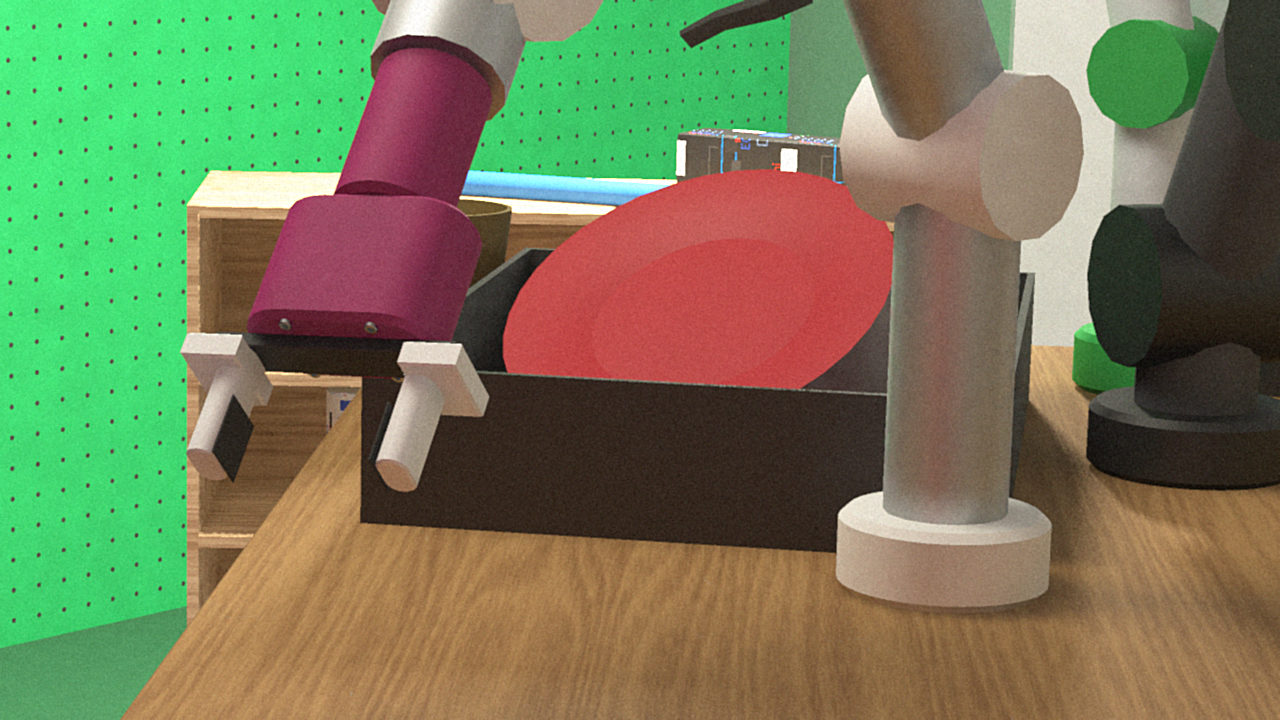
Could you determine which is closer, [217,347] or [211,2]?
[217,347]

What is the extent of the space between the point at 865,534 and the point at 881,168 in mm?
157

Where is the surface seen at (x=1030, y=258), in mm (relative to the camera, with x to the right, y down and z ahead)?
(644, -167, 5070)

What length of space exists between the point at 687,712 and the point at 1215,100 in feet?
1.683

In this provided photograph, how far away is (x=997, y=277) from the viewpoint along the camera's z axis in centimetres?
130.6

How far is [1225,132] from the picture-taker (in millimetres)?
1512

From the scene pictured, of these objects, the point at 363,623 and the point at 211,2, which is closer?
the point at 363,623

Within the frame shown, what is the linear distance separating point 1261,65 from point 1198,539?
0.905ft

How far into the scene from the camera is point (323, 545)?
140.0 cm

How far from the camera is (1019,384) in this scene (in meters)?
1.553

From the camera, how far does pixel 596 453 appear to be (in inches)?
55.95

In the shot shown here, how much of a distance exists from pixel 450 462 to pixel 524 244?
193.8cm

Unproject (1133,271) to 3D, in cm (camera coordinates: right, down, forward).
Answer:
(25.2, -4.5, 157.0)

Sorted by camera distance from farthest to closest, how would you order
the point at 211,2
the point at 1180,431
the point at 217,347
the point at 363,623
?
the point at 211,2, the point at 1180,431, the point at 363,623, the point at 217,347

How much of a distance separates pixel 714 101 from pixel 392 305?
14.875 ft

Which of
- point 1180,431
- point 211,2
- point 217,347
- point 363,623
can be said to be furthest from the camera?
point 211,2

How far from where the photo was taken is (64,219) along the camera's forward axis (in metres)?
4.537

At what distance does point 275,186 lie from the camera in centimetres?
322.1

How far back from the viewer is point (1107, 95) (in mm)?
1782

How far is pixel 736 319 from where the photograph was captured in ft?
5.202

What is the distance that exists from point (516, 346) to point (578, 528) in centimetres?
20.0

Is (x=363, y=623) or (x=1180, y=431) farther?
(x=1180, y=431)

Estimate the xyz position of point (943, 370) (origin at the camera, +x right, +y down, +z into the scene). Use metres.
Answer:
(0.129, 0.004, 1.310)
